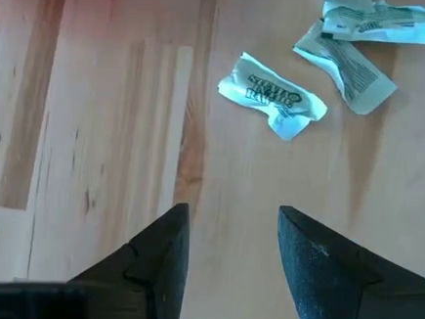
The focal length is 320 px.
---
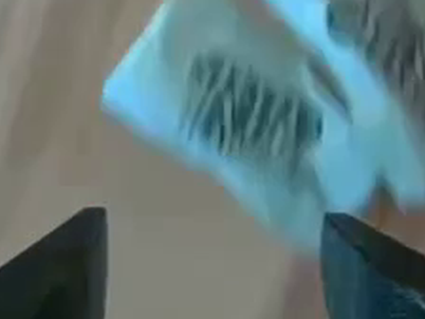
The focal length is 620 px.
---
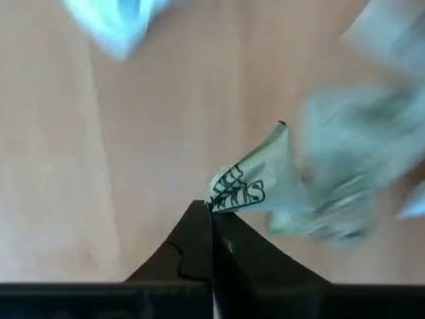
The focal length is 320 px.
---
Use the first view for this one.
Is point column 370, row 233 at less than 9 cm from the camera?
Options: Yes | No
No
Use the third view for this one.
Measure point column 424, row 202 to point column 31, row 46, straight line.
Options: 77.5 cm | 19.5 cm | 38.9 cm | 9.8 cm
19.5 cm
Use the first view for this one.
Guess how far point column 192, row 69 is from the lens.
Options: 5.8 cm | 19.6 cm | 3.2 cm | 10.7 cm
19.6 cm
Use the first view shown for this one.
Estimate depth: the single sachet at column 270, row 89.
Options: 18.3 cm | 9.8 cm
18.3 cm
